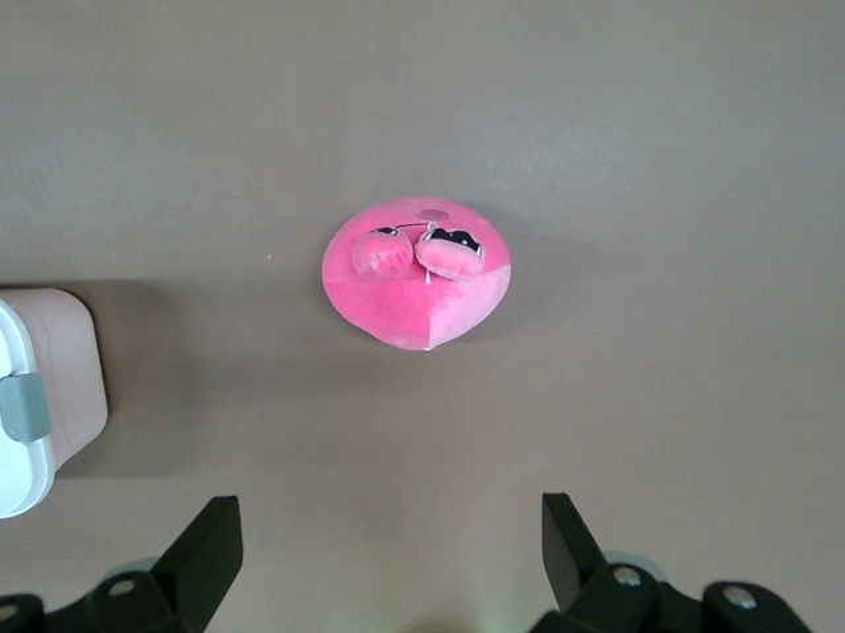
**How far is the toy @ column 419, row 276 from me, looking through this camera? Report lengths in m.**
Depth: 0.432m.

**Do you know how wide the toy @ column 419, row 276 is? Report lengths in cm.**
I'd estimate 16.5cm.

